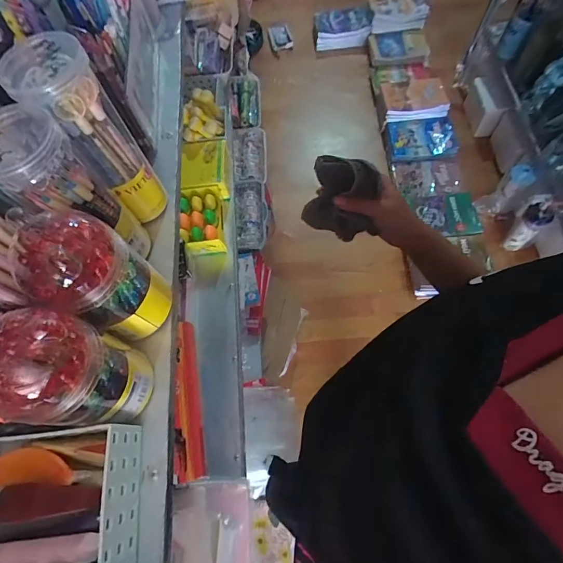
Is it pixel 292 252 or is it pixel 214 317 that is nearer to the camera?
pixel 214 317

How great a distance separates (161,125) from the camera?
0.495m

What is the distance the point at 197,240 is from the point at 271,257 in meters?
0.710

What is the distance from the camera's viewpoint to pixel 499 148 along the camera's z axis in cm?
162.8

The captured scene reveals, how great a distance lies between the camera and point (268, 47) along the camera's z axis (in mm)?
1990

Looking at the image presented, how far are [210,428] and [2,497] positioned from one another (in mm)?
391

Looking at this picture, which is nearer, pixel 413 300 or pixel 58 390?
pixel 58 390

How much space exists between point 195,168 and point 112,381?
0.650m

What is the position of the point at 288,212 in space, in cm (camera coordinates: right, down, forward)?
(3.4, -33.1, 180.6)

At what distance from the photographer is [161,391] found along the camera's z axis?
36.7 cm

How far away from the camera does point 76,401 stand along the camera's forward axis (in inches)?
10.72

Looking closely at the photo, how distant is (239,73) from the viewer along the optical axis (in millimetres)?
1457

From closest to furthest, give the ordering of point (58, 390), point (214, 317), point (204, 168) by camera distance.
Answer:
point (58, 390) → point (214, 317) → point (204, 168)

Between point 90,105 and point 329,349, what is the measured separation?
46.37 inches

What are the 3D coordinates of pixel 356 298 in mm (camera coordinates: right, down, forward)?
(289, 65, 1452)

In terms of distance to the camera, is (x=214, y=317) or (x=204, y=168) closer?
(x=214, y=317)

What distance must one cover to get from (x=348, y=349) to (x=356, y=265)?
1.120 feet

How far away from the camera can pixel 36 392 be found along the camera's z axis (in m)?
0.249

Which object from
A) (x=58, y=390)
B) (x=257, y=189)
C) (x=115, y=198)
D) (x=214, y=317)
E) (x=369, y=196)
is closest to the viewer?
(x=58, y=390)

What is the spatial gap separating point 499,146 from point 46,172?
1822 mm

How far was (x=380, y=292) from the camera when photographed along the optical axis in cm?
143.9

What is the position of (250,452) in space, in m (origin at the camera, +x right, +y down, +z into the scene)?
(-0.076, 0.412, 0.902)

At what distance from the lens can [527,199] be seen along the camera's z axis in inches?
55.70
